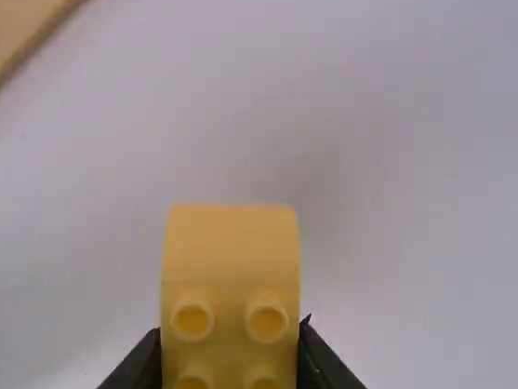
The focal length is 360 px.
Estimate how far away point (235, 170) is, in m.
0.197
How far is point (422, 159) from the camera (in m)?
0.178
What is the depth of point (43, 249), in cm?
22.5
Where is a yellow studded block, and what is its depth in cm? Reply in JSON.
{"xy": [230, 288], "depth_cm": 8.1}
